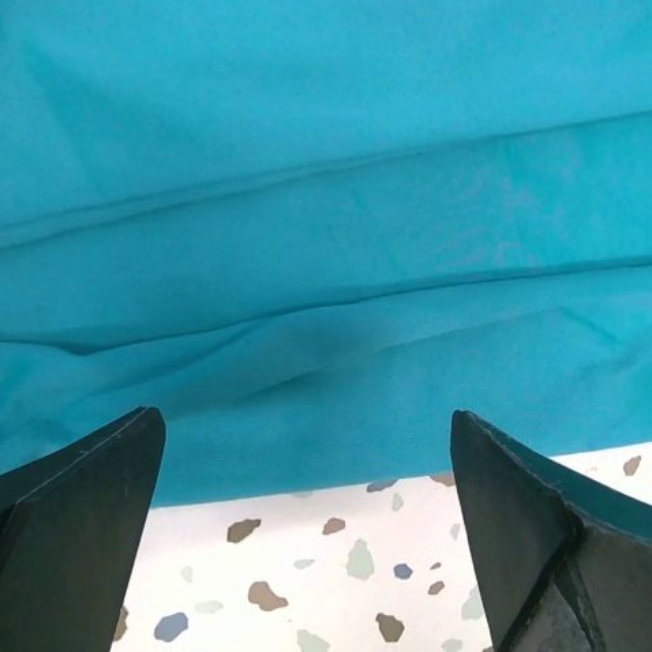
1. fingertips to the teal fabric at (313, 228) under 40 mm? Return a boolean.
False
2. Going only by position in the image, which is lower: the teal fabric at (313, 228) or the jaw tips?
The jaw tips
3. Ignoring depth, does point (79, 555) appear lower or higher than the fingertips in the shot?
Lower
